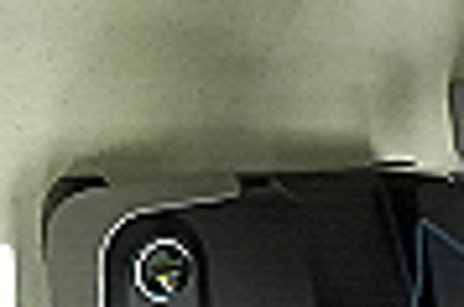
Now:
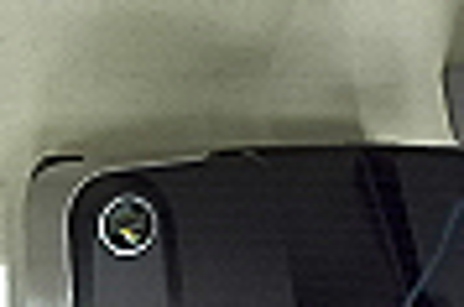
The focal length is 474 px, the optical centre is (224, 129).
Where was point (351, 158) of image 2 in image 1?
[372, 183]
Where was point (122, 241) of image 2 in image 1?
[158, 288]
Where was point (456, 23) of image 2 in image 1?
[463, 36]
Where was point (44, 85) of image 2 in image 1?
[58, 98]
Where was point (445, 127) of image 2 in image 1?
[450, 143]
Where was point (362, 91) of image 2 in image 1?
[371, 104]
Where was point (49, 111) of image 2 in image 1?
[63, 125]
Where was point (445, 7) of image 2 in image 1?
[454, 20]
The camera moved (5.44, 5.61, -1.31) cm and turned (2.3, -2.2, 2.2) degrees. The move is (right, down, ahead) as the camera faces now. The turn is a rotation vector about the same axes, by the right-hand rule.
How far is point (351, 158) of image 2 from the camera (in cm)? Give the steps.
Same point in image 1: (372, 183)
Lens distortion: small
Without the rotation = (372, 183) rotated by (-2.3, 2.2, -2.2) degrees = (395, 197)
Parallax in x = 395 − 351 = 44 px
Pixels from centre = 395 − 224 = 171 px
Depth = (focal length × move right − pixels from centre × move ahead) ÷ parallax = (474 × 5.44 − 171 × (-1.31)) ÷ 44 = (2578.56 − (-224.01)) ÷ 44 = 2802.57 ÷ 44 = 63.7 cm
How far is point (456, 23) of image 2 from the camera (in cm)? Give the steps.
Same point in image 1: (463, 36)
Lens distortion: small
Without the rotation = (463, 36) rotated by (-2.3, 2.2, -2.2) degrees = (481, 44)
Parallax in x = 481 − 456 = 25 px
Pixels from centre = 481 − 224 = 257 px
Depth = (focal length × move right − pixels from centre × move ahead) ÷ parallax = (474 × 5.44 − 257 × (-1.31)) ÷ 25 = (2578.56 − (-336.67)) ÷ 25 = 2915.23 ÷ 25 = 116.6 cm
